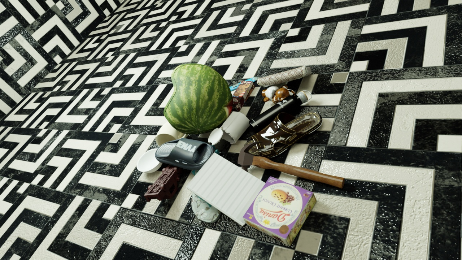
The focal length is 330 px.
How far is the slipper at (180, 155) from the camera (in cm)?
113.5
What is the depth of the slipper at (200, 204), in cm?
104.6
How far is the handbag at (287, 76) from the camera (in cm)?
122.3
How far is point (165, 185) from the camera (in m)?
1.083
